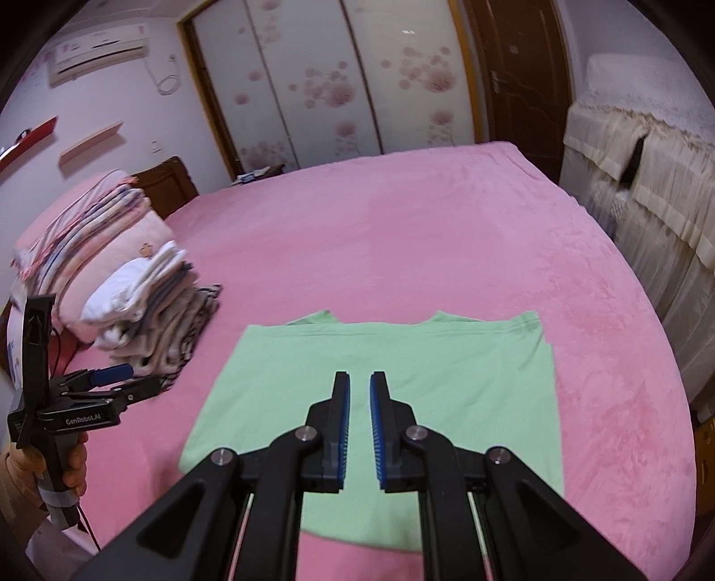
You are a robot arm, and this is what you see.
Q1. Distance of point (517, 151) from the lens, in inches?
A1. Roughly 35.1 in from the viewpoint.

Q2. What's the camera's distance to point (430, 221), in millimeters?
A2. 599 mm from the camera.

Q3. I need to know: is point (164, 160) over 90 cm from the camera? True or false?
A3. True

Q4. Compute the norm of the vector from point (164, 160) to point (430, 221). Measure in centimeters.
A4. Around 198.5 cm, point to point.

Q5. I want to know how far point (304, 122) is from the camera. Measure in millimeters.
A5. Close to 1695 mm.

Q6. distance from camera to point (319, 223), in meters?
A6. It's roughly 0.739 m from the lens.

